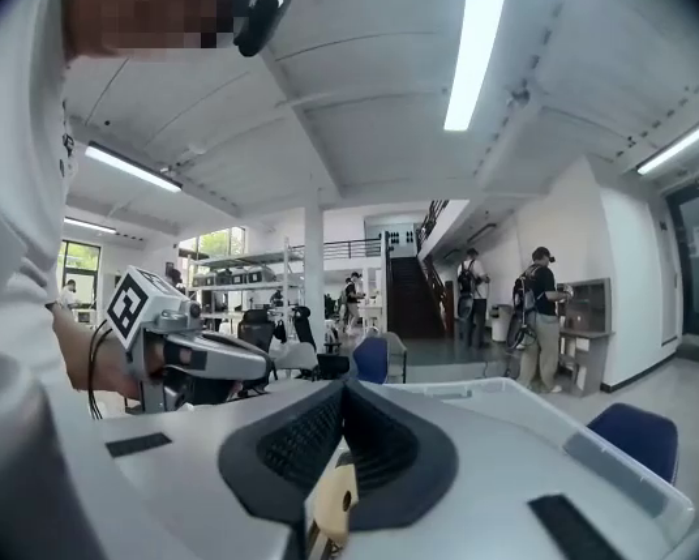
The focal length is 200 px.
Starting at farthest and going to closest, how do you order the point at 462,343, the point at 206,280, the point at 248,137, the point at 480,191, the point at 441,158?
the point at 462,343 → the point at 206,280 → the point at 480,191 → the point at 441,158 → the point at 248,137

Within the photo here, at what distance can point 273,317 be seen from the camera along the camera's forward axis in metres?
2.31

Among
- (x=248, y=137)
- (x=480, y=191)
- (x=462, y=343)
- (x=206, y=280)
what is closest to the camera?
(x=248, y=137)

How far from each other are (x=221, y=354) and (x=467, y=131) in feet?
8.38

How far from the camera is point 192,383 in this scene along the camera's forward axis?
0.547ft

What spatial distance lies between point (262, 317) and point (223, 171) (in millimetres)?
1957

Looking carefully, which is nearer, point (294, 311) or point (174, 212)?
point (294, 311)

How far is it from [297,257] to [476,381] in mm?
2626

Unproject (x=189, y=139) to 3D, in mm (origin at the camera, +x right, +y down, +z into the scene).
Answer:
(-1630, -1444, 1425)

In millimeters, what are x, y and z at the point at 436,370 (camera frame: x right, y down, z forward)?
(1184, 1229, 2415)

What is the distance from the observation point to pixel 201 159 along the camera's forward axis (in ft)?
5.97

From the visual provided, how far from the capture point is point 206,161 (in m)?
1.86

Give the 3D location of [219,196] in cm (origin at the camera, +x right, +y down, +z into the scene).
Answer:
(-207.5, -134.2, 269.4)

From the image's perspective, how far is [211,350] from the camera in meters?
0.16

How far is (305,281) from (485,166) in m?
2.86

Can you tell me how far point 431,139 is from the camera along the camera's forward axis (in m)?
1.78

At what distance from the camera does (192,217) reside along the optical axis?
3.14 meters

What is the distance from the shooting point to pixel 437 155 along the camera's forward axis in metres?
2.06

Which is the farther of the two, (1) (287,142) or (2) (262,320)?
(2) (262,320)

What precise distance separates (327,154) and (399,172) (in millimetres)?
1009

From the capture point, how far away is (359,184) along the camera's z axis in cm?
276.7

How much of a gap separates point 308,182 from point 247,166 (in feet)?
2.82

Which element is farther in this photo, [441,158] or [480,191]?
[480,191]
